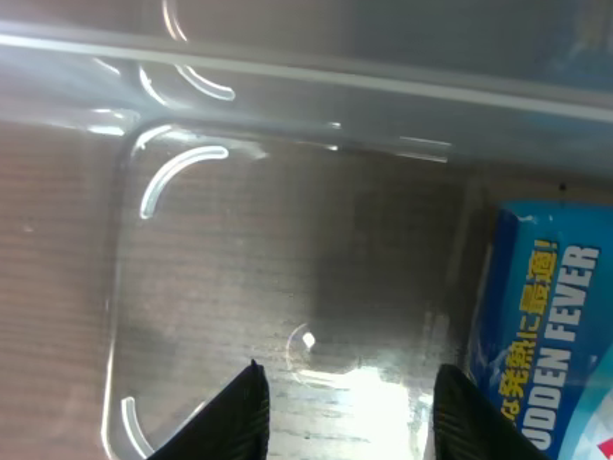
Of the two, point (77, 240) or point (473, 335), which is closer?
point (473, 335)

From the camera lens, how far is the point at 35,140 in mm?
140

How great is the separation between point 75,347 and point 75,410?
0.066 ft

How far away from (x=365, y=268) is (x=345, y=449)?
0.173ft

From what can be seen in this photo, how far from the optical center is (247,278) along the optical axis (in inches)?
5.09

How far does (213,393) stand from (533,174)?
10.7 cm

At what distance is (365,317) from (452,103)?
0.06 meters

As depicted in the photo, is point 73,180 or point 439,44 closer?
point 439,44

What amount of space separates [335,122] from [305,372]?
69 mm

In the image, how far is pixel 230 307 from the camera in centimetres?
13.1

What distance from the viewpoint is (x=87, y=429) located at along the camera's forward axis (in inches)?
5.72

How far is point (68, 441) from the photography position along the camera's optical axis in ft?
0.48

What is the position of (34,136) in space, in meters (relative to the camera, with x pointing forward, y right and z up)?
(0.140, -0.079, 0.027)

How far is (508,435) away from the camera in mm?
62

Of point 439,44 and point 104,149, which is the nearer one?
point 439,44

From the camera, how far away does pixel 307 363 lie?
0.420 feet

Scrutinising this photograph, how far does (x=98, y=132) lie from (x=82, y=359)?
0.07 metres

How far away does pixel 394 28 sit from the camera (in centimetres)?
11.5

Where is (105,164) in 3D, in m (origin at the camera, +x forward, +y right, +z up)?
(0.136, -0.057, 0.019)

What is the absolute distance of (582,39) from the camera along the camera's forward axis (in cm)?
10.6

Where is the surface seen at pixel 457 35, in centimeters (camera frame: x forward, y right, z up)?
(11.2, 3.8, 4.9)
